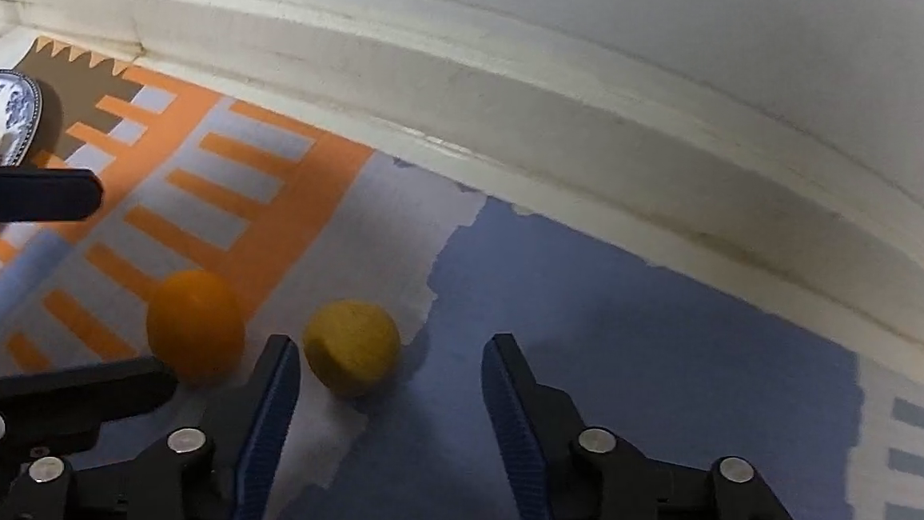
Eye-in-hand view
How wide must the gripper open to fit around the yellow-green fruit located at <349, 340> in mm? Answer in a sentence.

I'd say 27 millimetres.

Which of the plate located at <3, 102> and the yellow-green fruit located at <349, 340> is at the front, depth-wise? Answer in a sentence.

The yellow-green fruit is in front.

